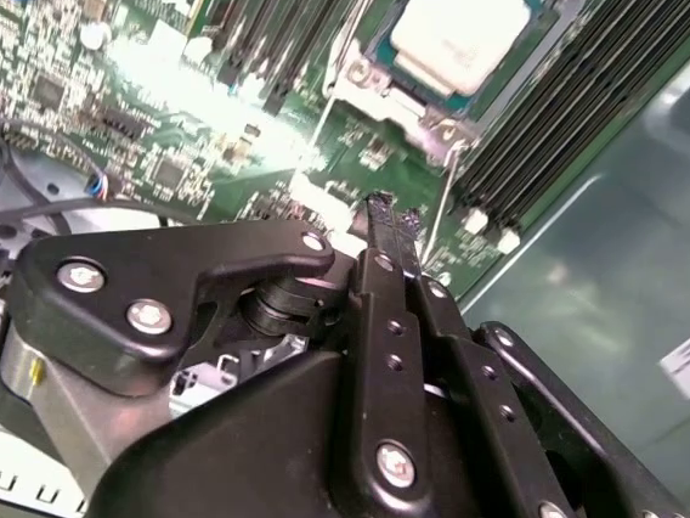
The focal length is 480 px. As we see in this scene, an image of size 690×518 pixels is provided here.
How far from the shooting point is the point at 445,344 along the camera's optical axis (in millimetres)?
101

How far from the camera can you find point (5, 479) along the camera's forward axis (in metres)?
0.212

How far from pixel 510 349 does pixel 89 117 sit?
0.649ft

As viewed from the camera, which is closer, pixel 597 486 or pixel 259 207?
pixel 597 486

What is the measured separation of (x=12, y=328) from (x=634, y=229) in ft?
0.662

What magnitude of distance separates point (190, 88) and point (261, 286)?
0.436ft

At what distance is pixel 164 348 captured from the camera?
67mm

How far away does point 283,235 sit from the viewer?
11.2cm

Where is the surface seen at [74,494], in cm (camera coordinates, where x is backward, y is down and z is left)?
(-22.0, 10.9, 12.6)

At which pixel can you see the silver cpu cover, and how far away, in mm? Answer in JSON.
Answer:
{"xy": [383, 95], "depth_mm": 203}

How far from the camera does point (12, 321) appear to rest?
71mm

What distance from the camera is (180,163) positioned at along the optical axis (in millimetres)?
223

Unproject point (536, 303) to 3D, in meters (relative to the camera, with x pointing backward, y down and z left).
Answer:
(-0.216, 0.020, -0.086)

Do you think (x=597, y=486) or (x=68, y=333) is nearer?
(x=68, y=333)

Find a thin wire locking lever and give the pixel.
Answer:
[441,201]

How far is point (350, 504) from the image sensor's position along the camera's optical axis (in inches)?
2.32

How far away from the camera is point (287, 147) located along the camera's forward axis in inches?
8.64

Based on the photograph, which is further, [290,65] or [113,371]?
[290,65]

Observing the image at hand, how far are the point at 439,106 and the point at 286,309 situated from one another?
133mm
